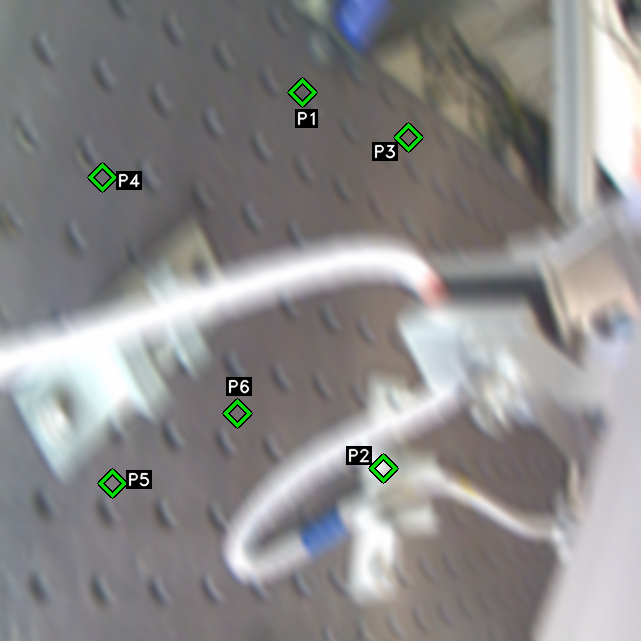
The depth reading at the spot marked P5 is 19.4 cm.
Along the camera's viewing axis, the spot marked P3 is 29.9 cm out.
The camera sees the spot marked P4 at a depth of 19.0 cm.
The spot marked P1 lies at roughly 25.0 cm from the camera.
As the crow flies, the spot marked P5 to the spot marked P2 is 14.5 cm.
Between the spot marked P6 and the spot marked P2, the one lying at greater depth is the spot marked P2.
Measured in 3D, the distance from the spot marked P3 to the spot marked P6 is 15.7 cm.
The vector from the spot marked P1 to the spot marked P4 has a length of 10.5 cm.
